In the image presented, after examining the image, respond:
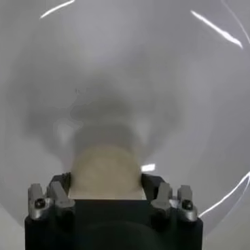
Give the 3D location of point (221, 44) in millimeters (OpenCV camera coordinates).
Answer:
(107, -90, 267)

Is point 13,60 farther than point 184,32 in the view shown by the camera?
No

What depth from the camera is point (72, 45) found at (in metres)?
0.248

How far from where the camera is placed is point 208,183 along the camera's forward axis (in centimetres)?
27.3

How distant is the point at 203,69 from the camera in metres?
0.272

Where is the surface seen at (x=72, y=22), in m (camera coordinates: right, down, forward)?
(-0.059, -0.113, 0.245)

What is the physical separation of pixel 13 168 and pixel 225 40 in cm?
27.4

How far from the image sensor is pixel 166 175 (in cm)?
26.9

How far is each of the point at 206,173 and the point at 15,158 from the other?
21.8 centimetres

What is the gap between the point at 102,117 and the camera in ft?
0.847

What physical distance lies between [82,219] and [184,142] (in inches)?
6.50

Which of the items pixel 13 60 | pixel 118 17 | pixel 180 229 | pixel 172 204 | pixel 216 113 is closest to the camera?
pixel 180 229

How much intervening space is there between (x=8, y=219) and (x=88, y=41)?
0.733ft

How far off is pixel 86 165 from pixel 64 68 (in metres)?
0.112

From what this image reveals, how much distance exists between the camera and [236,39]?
0.868 feet

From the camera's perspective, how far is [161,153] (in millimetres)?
269

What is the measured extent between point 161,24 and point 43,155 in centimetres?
19.9

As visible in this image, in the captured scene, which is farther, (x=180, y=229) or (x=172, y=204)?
(x=172, y=204)

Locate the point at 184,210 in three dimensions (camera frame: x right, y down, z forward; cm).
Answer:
(4.0, 5.8, 15.9)

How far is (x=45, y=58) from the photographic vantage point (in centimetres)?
24.2

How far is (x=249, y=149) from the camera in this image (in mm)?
278

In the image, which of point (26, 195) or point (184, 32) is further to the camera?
point (184, 32)

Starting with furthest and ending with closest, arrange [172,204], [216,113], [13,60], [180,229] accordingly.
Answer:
1. [216,113]
2. [13,60]
3. [172,204]
4. [180,229]
